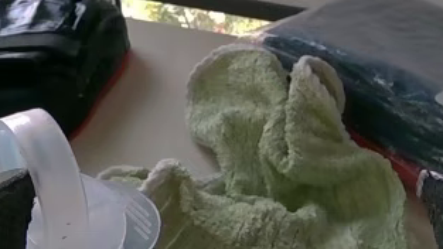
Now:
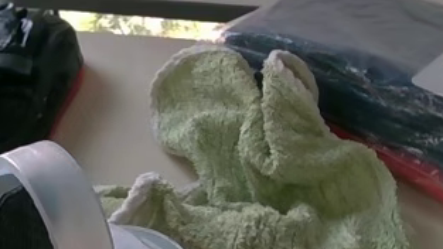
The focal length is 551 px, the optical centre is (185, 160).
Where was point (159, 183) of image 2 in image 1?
[177, 169]
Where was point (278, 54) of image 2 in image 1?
[307, 59]
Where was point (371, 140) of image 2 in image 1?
[390, 151]
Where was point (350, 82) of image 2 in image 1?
[376, 93]
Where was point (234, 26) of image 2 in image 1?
[274, 27]
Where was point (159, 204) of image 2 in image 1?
[175, 188]
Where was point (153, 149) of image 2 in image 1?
[185, 137]
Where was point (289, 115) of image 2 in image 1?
[310, 119]
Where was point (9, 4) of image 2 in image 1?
out of view
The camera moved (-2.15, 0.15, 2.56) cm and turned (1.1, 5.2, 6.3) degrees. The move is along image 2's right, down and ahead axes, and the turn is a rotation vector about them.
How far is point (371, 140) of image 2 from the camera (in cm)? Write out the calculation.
Match in image 1: (390, 151)
Lens distortion: small
Corrected for the turn = (390, 151) rotated by (-1.1, -5.2, -6.3) degrees = (333, 143)
Shift in x = 333 - 371 = -38 px
Pixels from centre = 333 - 185 = 148 px
Depth = (focal length * move right - pixels from centre * move ahead) / shift = (551 * (-2.15) - 148 * 2.56) / (-38) = (-1184.65 - 378.88) / (-38) = -1563.53 / (-38) = 41.1 cm
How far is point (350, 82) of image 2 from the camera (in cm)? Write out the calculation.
Match in image 1: (376, 93)
Lens distortion: small
Corrected for the turn = (376, 93) rotated by (-1.1, -5.2, -6.3) degrees = (314, 88)
Shift in x = 314 - 350 = -36 px
Pixels from centre = 314 - 185 = 129 px
Depth = (focal length * move right - pixels from centre * move ahead) / shift = (551 * (-2.15) - 129 * 2.56) / (-36) = (-1184.65 - 330.24) / (-36) = -1514.89 / (-36) = 42.1 cm
